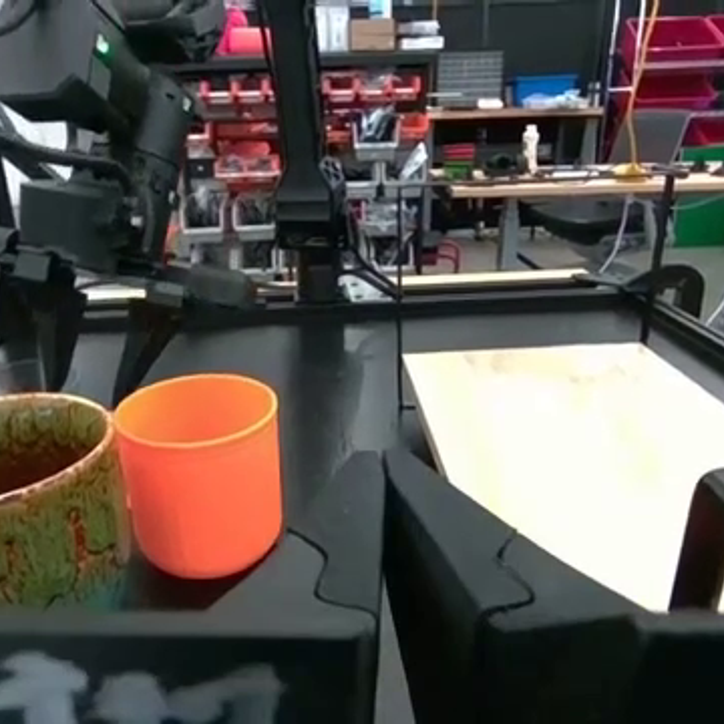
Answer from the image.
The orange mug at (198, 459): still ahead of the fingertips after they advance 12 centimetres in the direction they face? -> yes
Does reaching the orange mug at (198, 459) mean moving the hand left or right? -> left
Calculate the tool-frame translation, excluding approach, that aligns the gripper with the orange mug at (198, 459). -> 6.7 centimetres to the left; 9.7 centimetres down
